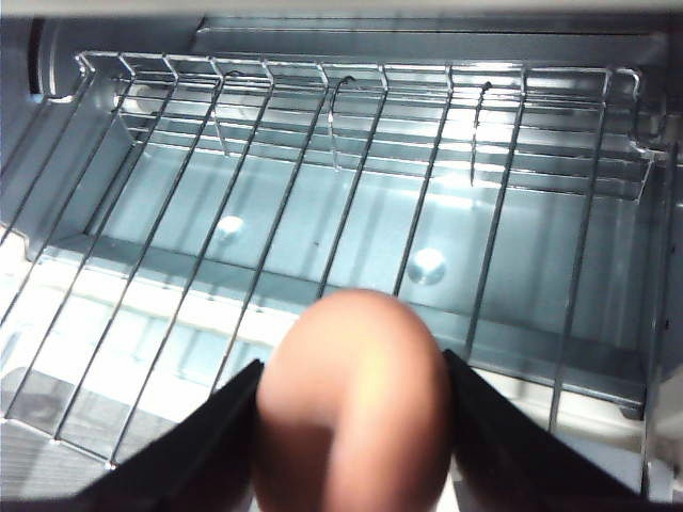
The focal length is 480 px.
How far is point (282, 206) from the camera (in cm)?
23.3
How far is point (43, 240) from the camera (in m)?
0.255
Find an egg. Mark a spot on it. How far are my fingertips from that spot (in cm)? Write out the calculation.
Where the fingertips would meet: pixel (353, 370), depth: about 12.3 cm
Egg: pixel (354, 392), depth: about 8.6 cm
Ahead = object depth - fingertip depth = 8.6 - 12.3 = -3.7 cm
Right of the fingertips: about 0.0 cm
Down from the fingertips: about -0.5 cm
Total distance = sqrt(ahead^2 + right^2 + down^2) = sqrt((-3.7)^2 + 0.0^2 + (-0.5)^2) = 3.7 cm
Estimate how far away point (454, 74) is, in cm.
23.2
